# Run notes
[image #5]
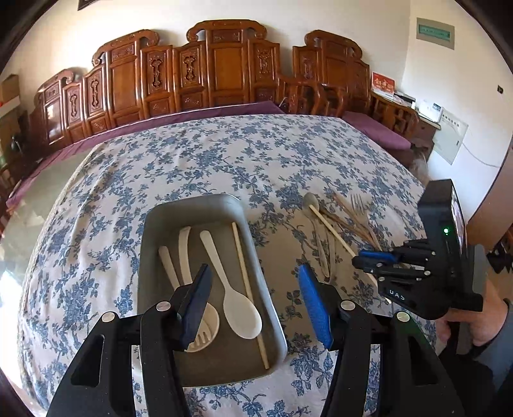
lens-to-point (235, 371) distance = 15 centimeters
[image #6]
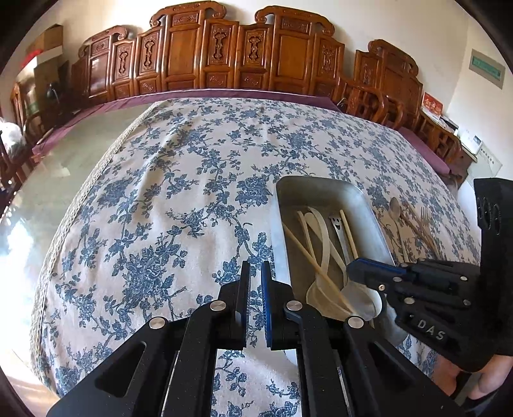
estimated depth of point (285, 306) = 8 centimeters
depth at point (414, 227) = 28 centimeters
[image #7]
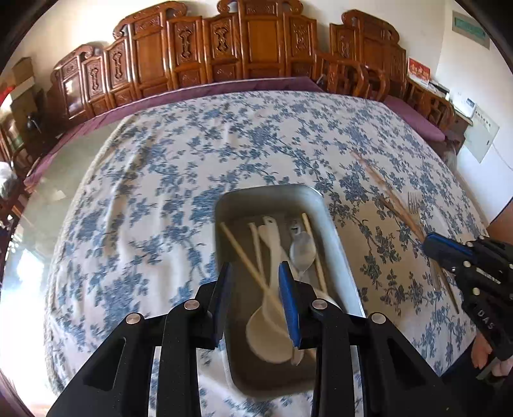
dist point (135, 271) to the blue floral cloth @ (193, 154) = 24 centimeters
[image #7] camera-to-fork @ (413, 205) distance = 28 centimeters
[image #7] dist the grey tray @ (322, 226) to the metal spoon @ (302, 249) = 4 centimeters
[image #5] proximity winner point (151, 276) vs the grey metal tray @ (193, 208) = Point (151, 276)
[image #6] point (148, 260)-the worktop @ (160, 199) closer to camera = Point (148, 260)
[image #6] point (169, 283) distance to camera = 19 centimeters
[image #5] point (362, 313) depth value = 7 centimeters
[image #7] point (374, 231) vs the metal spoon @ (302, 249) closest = The metal spoon @ (302, 249)
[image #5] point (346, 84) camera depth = 116 centimeters
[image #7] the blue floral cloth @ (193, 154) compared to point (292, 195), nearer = Point (292, 195)
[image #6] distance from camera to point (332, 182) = 24 centimeters
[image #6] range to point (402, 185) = 36 centimeters
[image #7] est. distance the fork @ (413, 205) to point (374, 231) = 13 centimeters
